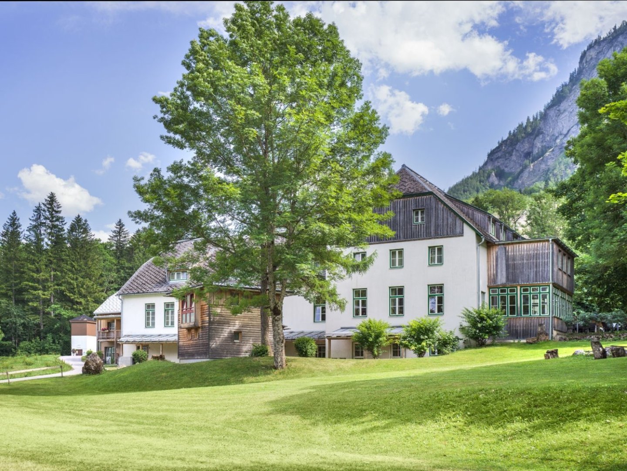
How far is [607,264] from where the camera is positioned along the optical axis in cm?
3180

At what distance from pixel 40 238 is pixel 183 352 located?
46862 mm

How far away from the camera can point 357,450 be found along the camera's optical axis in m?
13.3

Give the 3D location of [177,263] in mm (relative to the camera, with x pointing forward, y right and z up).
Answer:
(28281, -5847, -1207)

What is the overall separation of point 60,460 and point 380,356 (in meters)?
28.9

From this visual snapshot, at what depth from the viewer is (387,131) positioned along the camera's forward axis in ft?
95.7

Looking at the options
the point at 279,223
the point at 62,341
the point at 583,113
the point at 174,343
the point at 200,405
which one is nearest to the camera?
the point at 200,405

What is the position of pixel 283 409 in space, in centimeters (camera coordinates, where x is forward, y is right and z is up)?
(1814, -83, -479)

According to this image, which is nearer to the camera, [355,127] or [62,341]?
[355,127]

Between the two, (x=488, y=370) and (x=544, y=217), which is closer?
(x=488, y=370)

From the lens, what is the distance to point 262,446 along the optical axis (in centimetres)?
1343

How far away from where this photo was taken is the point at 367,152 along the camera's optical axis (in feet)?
94.1

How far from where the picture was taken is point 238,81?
85.1ft

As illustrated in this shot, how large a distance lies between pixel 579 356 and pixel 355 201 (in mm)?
10785

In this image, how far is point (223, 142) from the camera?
93.0 ft

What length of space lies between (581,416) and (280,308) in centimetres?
1707

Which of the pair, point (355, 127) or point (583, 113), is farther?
point (583, 113)

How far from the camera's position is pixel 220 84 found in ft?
86.6

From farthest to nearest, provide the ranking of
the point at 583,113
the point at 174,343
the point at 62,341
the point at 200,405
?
the point at 62,341, the point at 174,343, the point at 583,113, the point at 200,405

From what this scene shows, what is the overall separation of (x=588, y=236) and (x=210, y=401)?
76.8 ft

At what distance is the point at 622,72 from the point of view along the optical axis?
32156 millimetres

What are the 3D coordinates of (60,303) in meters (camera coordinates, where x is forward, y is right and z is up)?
(76.69, -29.45, -7.89)

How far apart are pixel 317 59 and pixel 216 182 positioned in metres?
7.73
